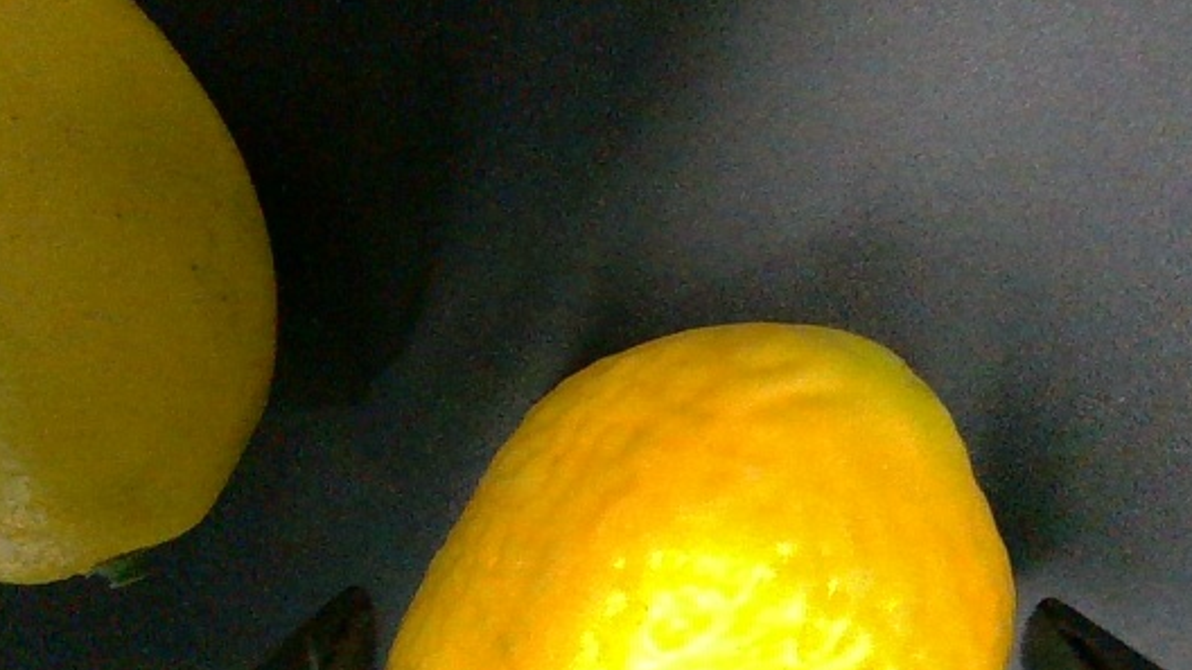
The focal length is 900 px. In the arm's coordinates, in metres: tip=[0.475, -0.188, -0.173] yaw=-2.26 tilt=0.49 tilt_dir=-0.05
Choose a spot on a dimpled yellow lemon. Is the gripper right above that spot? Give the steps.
Dimpled yellow lemon: pixel (694, 553)
Where the gripper would land: (696, 627)
Offset right in the picture: about 0.006 m
Offset up in the picture: about 0.016 m
Picture right, in the arm's axes = (cos(yaw), sin(yaw)) = (cos(-2.26), sin(-2.26)) = (-0.636, -0.772)
Picture up, in the arm's axes = (-sin(yaw), cos(yaw)) = (0.772, -0.636)
Move = offset right * picture right + offset up * picture up = 0.006 * (-0.636, -0.772) + 0.016 * (0.772, -0.636) = (0.009, -0.015) m
Target = tip + move = (0.475, -0.188) + (0.009, -0.015) = (0.484, -0.203) m
Distance to move = sqrt(0.009^2 + (-0.015)^2) = 0.017 m
Lined up (within 0.02 m)? 0.017 < 0.02, so yes
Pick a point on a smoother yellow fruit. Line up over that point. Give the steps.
Smoother yellow fruit: pixel (62, 258)
Where the gripper would land: (696, 627)
Offset right in the picture: about -0.054 m
Offset up in the picture: about 0.039 m
Picture right, in the arm's axes = (cos(yaw), sin(yaw)) = (cos(-2.26), sin(-2.26)) = (-0.636, -0.772)
Picture up, in the arm's axes = (-sin(yaw), cos(yaw)) = (0.772, -0.636)
Move = offset right * picture right + offset up * picture up = -0.054 * (-0.636, -0.772) + 0.039 * (0.772, -0.636) = (0.064, 0.017) m
Target = tip + move = (0.475, -0.188) + (0.064, 0.017) = (0.539, -0.171) m
Distance to move = sqrt(0.064^2 + 0.017^2) = 0.066 m
Already lined up (within 0.02 m)? 0.066 >= 0.02, so no
